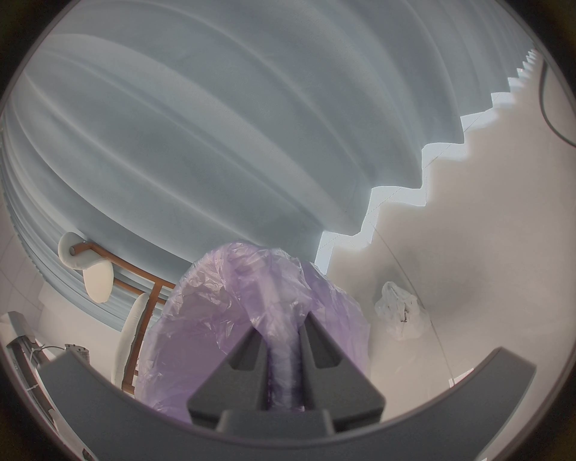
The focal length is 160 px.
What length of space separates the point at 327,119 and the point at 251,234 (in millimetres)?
298

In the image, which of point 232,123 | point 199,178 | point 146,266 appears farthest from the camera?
point 146,266

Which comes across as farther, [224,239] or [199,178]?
[224,239]

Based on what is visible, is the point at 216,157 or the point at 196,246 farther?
the point at 196,246

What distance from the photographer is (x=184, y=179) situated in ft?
0.868

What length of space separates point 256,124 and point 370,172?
1.019 ft

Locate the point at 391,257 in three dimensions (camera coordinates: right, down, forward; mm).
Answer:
(246, 64, 326)

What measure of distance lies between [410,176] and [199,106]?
44.7cm

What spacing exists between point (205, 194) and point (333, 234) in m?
0.395

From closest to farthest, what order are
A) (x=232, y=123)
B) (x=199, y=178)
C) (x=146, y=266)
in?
(x=232, y=123) < (x=199, y=178) < (x=146, y=266)

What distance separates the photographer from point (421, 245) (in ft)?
0.927

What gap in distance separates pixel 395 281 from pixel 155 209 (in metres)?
0.609

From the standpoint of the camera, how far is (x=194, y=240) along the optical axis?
0.396m

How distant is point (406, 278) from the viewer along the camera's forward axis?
276mm

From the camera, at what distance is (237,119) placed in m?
0.197

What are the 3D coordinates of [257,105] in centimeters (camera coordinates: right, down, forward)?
(-4.8, -19.5, 20.1)

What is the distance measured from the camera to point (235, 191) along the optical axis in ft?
1.067

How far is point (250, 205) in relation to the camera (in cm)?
34.8

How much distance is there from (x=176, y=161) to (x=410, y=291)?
0.541 metres

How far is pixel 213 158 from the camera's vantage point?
288 millimetres

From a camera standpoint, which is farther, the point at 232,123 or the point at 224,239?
the point at 224,239

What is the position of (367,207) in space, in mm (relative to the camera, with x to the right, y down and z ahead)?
(223, -64, 403)

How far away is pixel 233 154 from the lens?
0.293m
